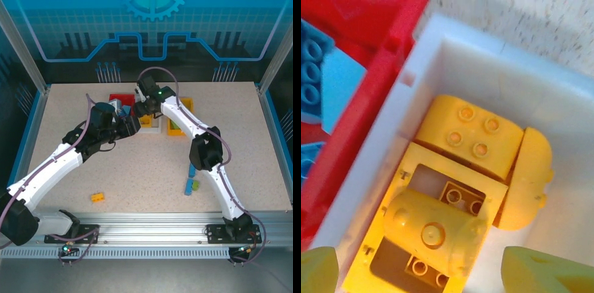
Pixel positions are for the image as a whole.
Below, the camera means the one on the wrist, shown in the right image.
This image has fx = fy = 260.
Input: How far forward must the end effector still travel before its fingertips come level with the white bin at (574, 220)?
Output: I'd say 3.9 cm.
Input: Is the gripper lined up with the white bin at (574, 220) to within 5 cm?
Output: Nope
